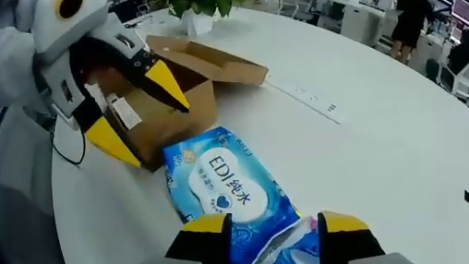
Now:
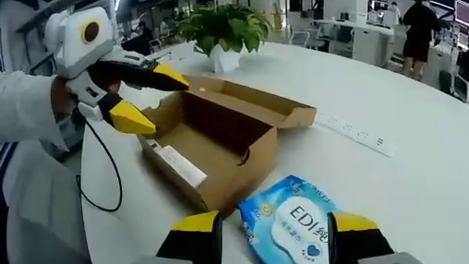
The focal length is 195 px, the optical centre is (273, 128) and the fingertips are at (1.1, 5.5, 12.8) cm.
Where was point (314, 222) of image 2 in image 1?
[229, 174]
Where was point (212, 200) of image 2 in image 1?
[141, 142]
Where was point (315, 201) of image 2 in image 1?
[236, 153]
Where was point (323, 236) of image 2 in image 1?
[236, 189]
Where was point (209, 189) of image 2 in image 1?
[139, 132]
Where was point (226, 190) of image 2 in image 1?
[157, 134]
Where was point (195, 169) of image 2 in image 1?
[135, 114]
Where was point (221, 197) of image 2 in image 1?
[151, 140]
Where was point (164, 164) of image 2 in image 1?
[113, 112]
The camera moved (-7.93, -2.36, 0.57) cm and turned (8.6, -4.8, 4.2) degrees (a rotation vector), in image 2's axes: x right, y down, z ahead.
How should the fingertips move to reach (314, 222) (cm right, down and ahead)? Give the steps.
In image 1: (229, 174)
Lens distortion: too large to triangulate
Estimated depth ≈ 21.6 cm
Right of the camera ≈ 5.0 cm
Down from the camera ≈ 11.6 cm
Offset = (right, down, depth) - fingertips = (5.0, 11.6, 21.6) - (1.1, 5.5, 12.8) = (3.9, 6.1, 8.8) cm
If I closed now, would that point be between the fingertips? no
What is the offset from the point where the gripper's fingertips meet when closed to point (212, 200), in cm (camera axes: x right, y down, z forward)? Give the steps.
In image 1: (141, 142)
Lens distortion: too large to triangulate
Estimated depth ≈ 22.4 cm
Right of the camera ≈ -7.6 cm
Down from the camera ≈ 9.0 cm
Offset = (right, down, depth) - fingertips = (-7.6, 9.0, 22.4) - (1.1, 5.5, 12.8) = (-8.7, 3.5, 9.6) cm
If I closed now, would that point be between the fingertips? no
